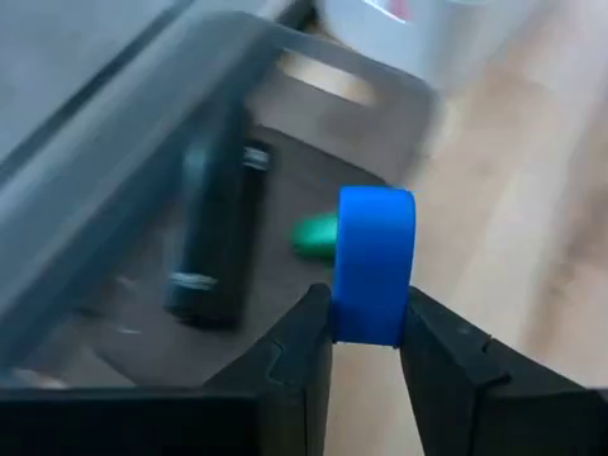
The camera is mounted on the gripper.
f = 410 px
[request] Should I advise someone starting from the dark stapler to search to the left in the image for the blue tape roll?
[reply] No.
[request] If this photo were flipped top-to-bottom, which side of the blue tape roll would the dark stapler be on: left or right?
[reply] Left.
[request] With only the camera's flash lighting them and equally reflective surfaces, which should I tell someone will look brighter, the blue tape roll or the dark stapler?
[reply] The blue tape roll.
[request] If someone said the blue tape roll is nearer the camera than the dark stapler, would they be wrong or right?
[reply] Right.
